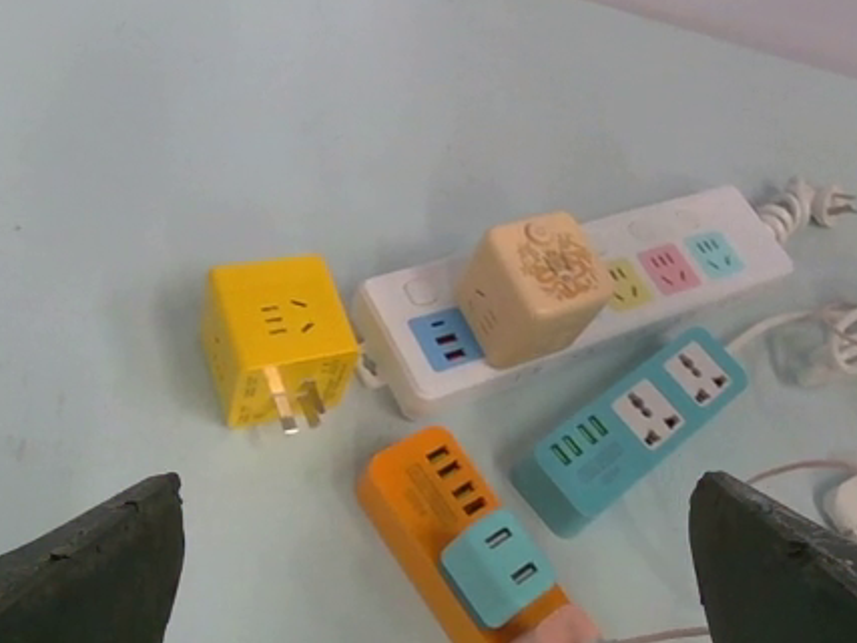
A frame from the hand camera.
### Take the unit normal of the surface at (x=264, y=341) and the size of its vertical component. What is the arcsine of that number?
89 degrees.

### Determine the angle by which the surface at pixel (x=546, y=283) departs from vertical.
86 degrees.

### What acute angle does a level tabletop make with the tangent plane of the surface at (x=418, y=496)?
1 degree.

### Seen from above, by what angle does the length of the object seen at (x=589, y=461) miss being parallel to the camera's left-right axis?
41 degrees.

